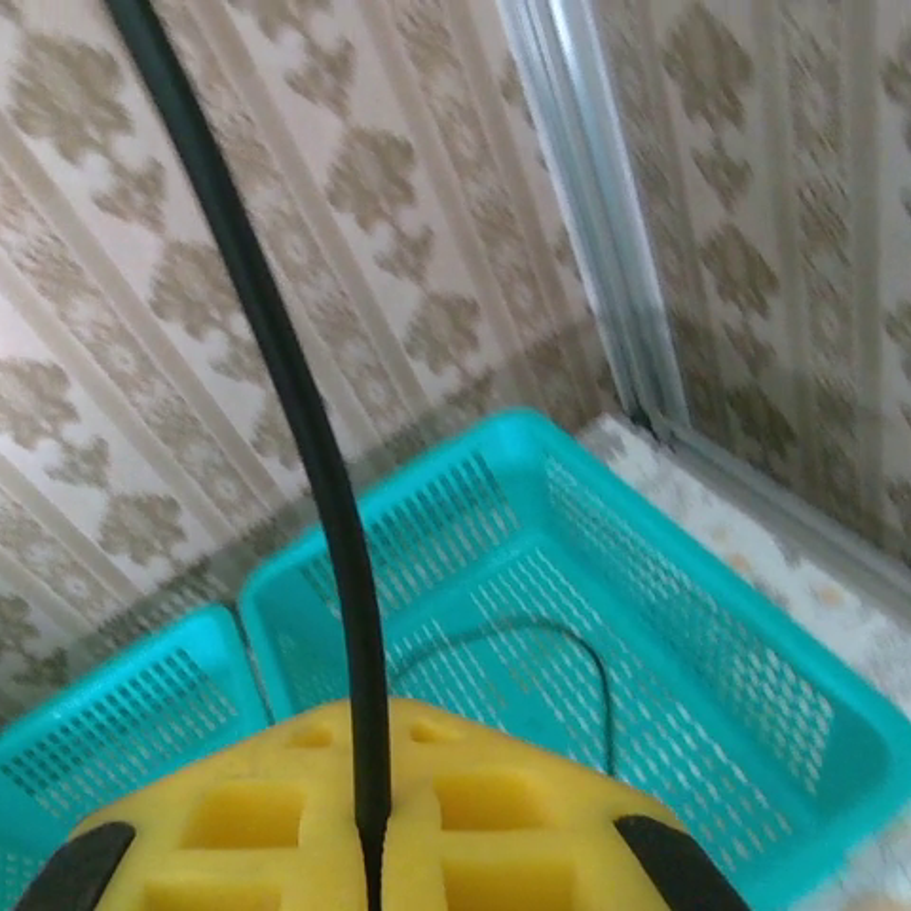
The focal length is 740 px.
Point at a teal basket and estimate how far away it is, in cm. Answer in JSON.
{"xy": [519, 558], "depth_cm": 59.3}
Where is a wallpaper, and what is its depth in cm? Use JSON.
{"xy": [794, 128], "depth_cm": 37.4}
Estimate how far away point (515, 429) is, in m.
0.556
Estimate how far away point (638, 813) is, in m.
0.064
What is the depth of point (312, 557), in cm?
56.0
